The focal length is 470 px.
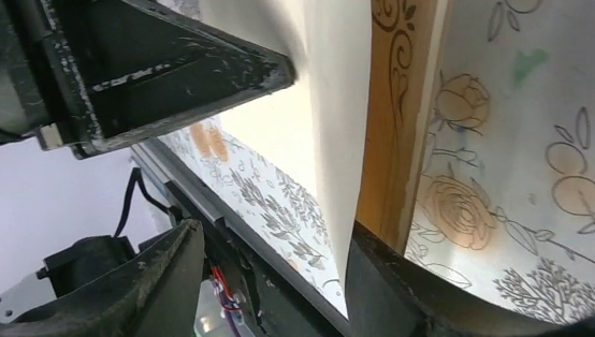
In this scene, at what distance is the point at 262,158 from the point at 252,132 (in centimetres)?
1.7

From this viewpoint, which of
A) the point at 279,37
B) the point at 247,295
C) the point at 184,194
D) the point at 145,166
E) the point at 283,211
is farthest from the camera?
the point at 145,166

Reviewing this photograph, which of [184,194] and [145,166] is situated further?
[145,166]

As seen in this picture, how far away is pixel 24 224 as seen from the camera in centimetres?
65.2

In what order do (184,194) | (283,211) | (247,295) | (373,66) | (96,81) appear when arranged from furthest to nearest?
(184,194), (247,295), (283,211), (96,81), (373,66)

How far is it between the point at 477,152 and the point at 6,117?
0.639 ft

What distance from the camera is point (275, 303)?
369mm

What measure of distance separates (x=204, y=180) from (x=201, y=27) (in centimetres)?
24.0

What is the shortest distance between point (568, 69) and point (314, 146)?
0.122 meters

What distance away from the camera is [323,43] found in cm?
17.3

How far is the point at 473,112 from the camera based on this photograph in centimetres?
13.5

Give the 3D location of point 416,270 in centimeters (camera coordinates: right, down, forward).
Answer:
(2.5, 2.1, 9.8)

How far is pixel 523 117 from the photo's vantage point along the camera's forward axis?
0.123m

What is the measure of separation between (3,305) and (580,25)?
42.7cm

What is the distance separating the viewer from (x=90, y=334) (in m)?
0.060

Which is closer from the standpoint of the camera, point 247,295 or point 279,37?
point 279,37

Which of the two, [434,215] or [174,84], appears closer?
[434,215]

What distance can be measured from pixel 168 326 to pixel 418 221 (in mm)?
109

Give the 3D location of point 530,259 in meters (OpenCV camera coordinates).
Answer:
(0.068, 0.027, 0.139)

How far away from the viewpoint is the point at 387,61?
143 millimetres

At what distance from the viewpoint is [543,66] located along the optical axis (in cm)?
11.3

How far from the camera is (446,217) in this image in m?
0.163

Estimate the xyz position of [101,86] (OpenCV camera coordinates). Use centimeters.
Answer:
(-7.8, -3.3, 18.0)
